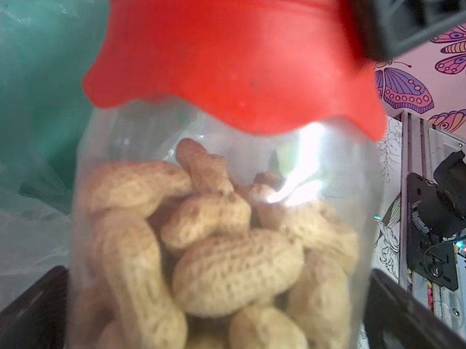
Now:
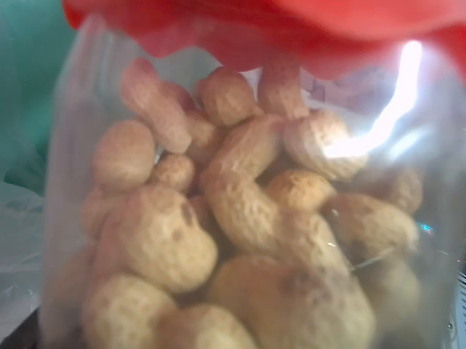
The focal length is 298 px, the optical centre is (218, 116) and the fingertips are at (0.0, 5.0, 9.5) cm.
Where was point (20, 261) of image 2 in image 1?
[34, 263]
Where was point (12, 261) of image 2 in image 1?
[27, 263]
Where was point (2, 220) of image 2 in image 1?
[18, 228]
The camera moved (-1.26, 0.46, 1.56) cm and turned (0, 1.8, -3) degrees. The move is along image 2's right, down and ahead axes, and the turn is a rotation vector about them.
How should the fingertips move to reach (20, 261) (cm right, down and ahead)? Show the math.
Same point in image 1: (34, 263)
Lens distortion: small
Without the rotation = (34, 263) rotated by (0, -1.8, 3) degrees = (13, 256)
Parallax in x = 13 - 20 = -7 px, too small to triangulate
Estimated depth ≈ 11.3 cm
Right of the camera ≈ -7.5 cm
Down from the camera ≈ 5.2 cm
From the fingertips = (right, down, depth) - fingertips = (-7.5, 5.2, 11.3) - (0.0, 5.0, 9.5) = (-7.5, 0.2, 1.8) cm
Between the fingers? no
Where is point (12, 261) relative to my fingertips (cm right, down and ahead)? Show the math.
Same point in image 1: (27, 263)
Lens distortion: small
Without the rotation = (27, 263) rotated by (0, -1.8, 3) degrees = (6, 255)
Parallax in x = 6 - 12 = -6 px, too small to triangulate
Estimated depth ≈ 11.1 cm
Right of the camera ≈ -7.7 cm
Down from the camera ≈ 5.1 cm
From the fingertips = (right, down, depth) - fingertips = (-7.7, 5.1, 11.1) - (0.0, 5.0, 9.5) = (-7.7, 0.1, 1.6) cm
Between the fingers? no
